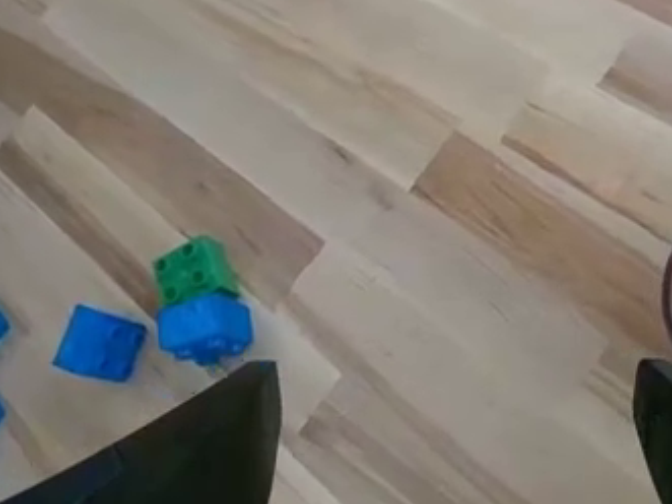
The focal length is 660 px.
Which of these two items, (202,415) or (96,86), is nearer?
(202,415)

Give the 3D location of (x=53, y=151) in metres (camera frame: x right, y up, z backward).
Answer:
(-0.173, 0.062, -0.427)

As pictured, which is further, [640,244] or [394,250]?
[394,250]

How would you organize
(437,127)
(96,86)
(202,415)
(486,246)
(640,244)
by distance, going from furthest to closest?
(96,86) > (437,127) > (486,246) > (640,244) > (202,415)

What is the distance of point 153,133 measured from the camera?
1.313 ft

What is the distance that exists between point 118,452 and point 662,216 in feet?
0.87

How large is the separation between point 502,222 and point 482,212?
0.037 ft

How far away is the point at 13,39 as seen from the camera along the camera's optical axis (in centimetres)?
47.4

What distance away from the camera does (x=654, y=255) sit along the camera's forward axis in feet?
0.90

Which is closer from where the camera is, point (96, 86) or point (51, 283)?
point (51, 283)

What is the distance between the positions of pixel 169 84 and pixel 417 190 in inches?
6.93

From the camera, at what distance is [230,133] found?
0.38 metres

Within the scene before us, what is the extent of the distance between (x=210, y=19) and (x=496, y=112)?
0.19m

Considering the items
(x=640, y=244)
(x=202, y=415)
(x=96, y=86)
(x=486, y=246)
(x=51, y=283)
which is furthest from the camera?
(x=96, y=86)

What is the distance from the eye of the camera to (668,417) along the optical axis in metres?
0.09

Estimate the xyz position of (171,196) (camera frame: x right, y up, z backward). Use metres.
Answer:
(-0.091, 0.031, -0.381)

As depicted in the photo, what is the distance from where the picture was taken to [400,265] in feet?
1.04

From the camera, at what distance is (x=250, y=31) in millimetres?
396

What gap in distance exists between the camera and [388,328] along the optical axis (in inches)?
12.19

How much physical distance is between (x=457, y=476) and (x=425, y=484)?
0.049 ft

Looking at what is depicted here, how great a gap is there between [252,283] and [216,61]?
0.14m

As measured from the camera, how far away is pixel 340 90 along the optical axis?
0.36 metres

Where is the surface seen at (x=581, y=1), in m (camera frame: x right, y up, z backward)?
(0.123, 0.126, -0.322)
